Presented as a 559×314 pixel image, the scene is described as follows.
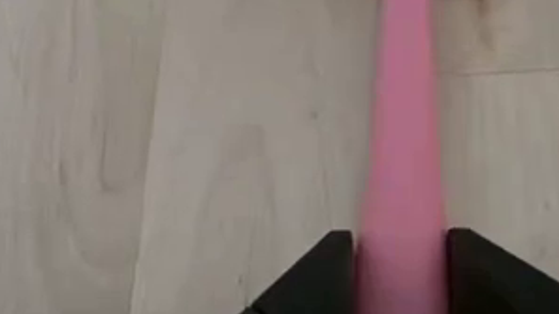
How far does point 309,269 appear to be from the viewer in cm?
8.7

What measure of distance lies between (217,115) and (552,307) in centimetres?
7.5

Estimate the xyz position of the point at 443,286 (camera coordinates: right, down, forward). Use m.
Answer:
(0.027, 0.022, 0.100)

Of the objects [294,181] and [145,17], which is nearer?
[294,181]

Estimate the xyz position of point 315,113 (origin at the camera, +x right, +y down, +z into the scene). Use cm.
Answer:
(0.7, -0.9, 12.2)

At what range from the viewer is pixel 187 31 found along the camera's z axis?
0.14 m

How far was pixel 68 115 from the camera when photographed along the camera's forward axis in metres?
0.13

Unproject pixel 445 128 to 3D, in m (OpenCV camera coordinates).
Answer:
(0.033, -0.006, 0.119)

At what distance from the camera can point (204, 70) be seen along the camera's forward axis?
130 millimetres

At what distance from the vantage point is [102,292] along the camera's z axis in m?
0.11

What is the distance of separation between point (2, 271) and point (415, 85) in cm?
8.3

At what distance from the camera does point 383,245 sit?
10.4cm

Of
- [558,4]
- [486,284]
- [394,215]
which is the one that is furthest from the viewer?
[558,4]

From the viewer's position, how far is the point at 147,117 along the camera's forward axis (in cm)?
12.6

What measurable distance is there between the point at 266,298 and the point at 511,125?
6.5 cm

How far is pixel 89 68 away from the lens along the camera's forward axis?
133 mm

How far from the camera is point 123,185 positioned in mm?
121

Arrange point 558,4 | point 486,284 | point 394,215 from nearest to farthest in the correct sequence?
point 486,284
point 394,215
point 558,4

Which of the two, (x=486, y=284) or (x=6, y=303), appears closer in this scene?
(x=486, y=284)

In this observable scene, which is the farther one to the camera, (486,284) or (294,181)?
(294,181)

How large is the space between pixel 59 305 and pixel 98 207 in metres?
0.02

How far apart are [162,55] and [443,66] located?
0.06m

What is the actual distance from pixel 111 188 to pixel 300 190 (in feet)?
0.12
